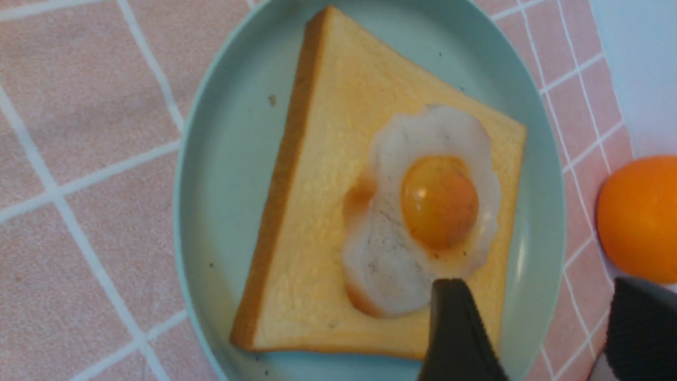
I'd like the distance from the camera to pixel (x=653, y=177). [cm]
28.2 centimeters
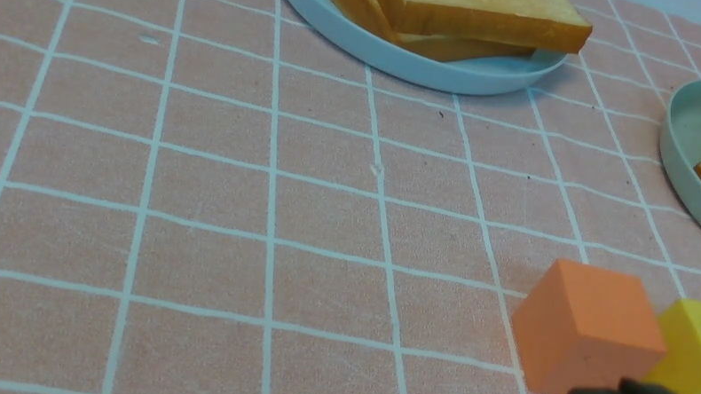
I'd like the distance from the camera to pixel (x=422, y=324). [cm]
33.5 centimeters
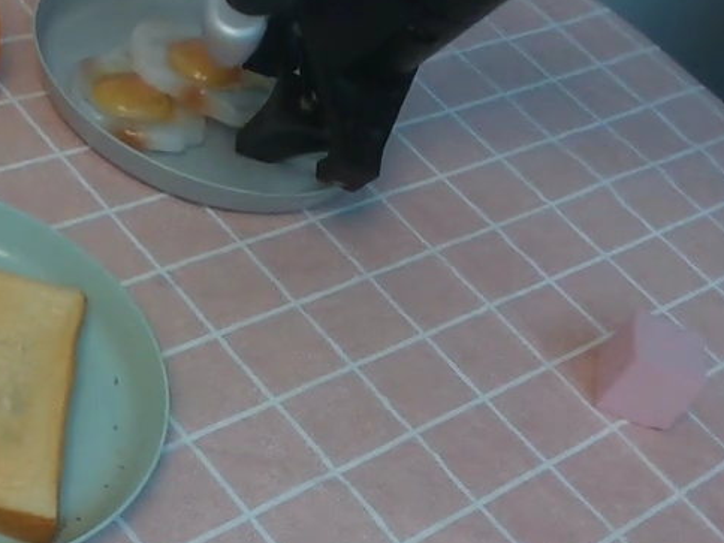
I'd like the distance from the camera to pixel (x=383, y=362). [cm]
66.4 centimeters
